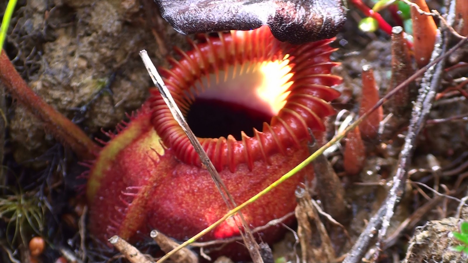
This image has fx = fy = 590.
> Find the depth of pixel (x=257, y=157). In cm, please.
23.4 centimetres
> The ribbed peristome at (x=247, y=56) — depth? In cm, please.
25.4 centimetres
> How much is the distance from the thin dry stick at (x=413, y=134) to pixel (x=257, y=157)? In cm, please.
6.2 centimetres
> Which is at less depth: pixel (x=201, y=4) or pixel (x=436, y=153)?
pixel (x=201, y=4)
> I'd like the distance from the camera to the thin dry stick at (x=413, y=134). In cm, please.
23.2 centimetres
